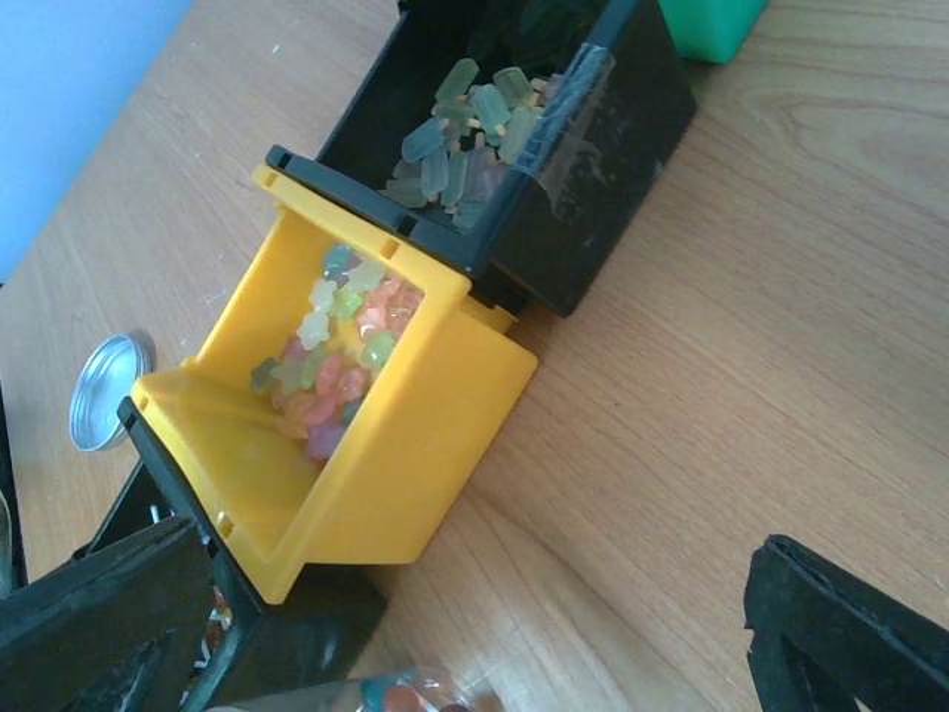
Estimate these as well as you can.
Input: How should I move — left/right, up/down — so the gripper aims at the black bin @ (614, 122)?
Output: Move the gripper 0.04 metres to the right and 0.06 metres up.
Input: How far is the black bin @ (614, 122) in front of your fingers, counting only the direction they point?
Output: Approx. 0.14 metres.
Input: Measure the sideways offset of the rectangular yellow plastic bin @ (452, 378) from the jaws.
Output: Estimate: 0.01 metres to the left.
Input: What distance separates the rectangular yellow plastic bin @ (452, 378) from the camera?
Output: Estimated at 0.20 metres.
